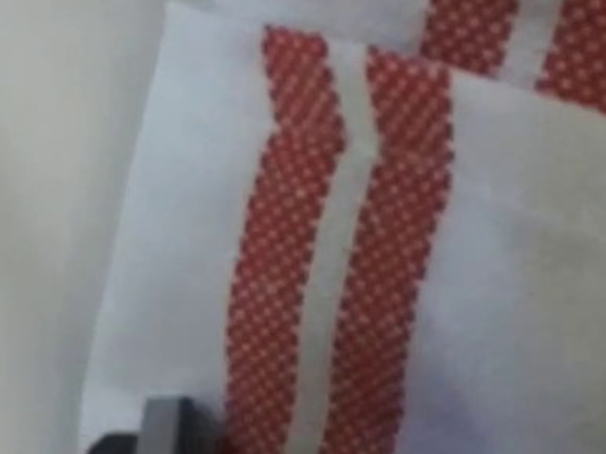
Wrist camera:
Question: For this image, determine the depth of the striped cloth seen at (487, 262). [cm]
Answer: 13.8cm

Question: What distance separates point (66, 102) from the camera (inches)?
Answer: 7.1in

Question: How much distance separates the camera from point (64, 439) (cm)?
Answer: 18.4cm

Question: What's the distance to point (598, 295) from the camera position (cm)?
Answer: 13.6cm

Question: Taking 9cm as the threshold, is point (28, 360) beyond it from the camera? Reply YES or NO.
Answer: YES

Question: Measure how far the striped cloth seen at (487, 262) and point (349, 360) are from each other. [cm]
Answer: 2.1cm

